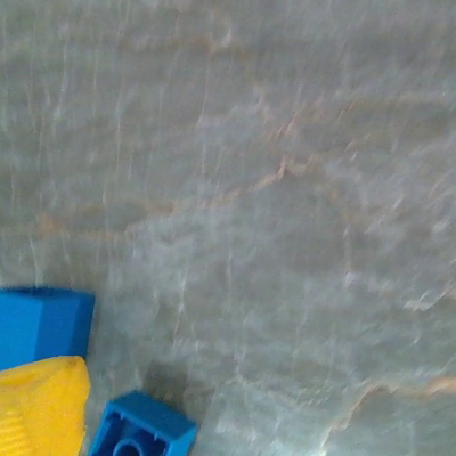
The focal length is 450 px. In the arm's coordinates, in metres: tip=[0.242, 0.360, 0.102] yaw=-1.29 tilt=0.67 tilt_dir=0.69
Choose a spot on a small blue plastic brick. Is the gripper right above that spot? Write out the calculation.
Small blue plastic brick: pixel (143, 440)
Going straight down, the gripper lands at: (353, 333)
Error right in the image ≈ -0.077 m
Error up in the image ≈ -0.041 m
Image right, in the arm's axes = (cos(yaw), sin(yaw)) = (cos(-1.29), sin(-1.29)) = (0.277, -0.961)
Image up, in the arm's axes = (-sin(yaw), cos(yaw)) = (0.961, 0.277)
Move = error right × image right + error up × image up = -0.077 × (0.277, -0.961) + (-0.041) × (0.961, 0.277) = (-0.061, 0.063) m
Goal = tip + move = (0.242, 0.360) + (-0.061, 0.063) = (0.181, 0.423) m
Length of the move = √((-0.061)² + 0.063²) = 0.088 m
Lined up (within 0.02 m)? 0.088 ≥ 0.02, so no
